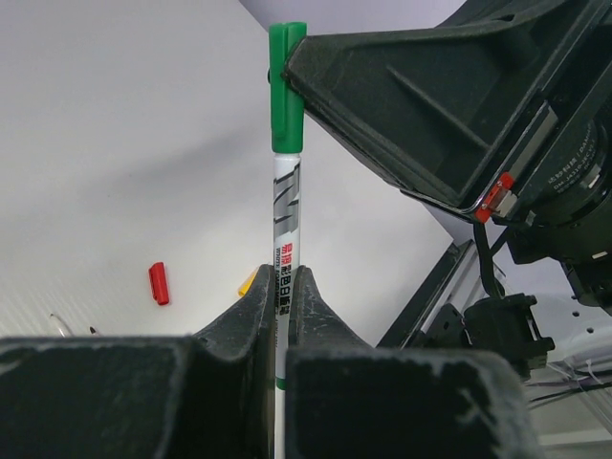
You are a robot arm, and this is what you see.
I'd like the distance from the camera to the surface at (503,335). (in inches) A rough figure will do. Its depth is about 15 in.
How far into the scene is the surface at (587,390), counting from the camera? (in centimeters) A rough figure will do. It's 64 cm away.
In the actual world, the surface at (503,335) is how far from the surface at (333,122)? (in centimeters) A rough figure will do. Close to 35 cm.
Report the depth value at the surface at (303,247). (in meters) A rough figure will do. I'd estimate 0.49 m.
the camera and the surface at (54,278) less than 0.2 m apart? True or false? False
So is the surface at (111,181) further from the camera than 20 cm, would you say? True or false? True
